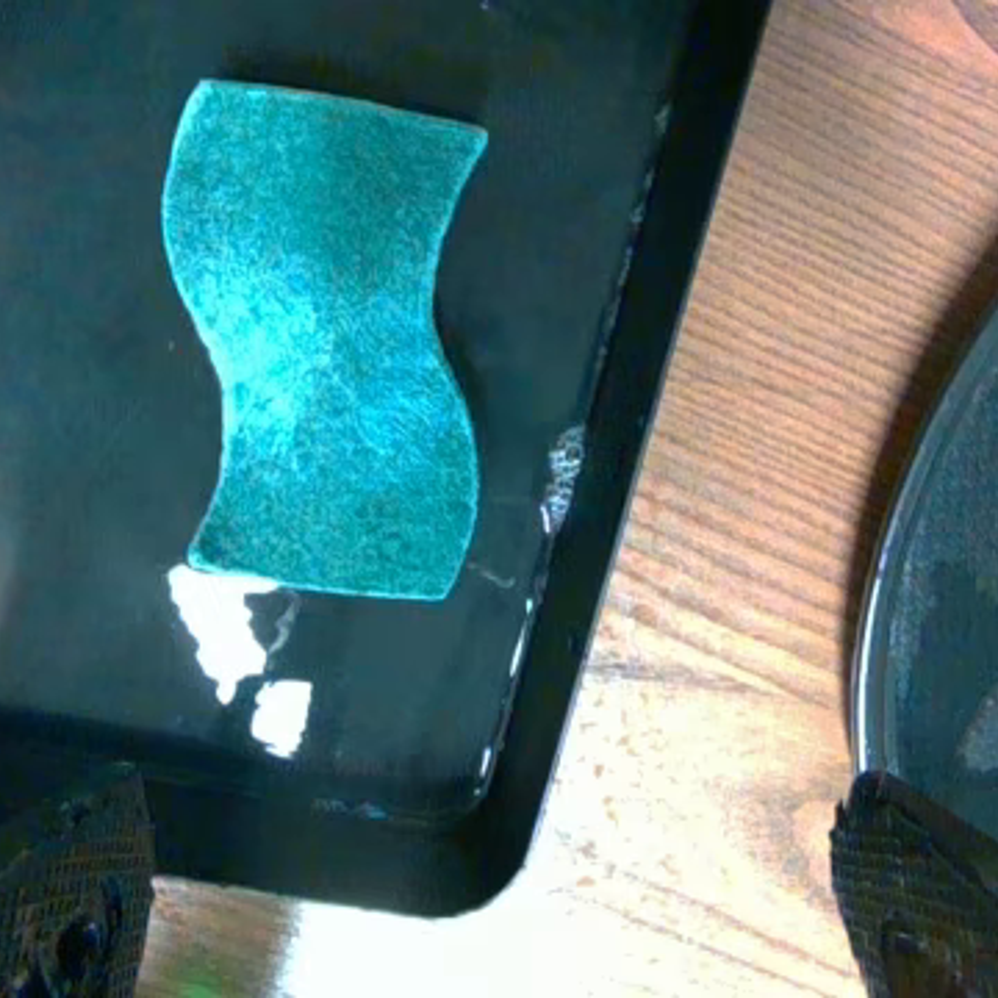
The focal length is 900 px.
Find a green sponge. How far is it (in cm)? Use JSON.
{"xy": [317, 178], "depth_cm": 21.1}
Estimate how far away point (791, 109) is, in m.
0.236
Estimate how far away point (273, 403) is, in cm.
21.9
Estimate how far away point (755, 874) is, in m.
0.290
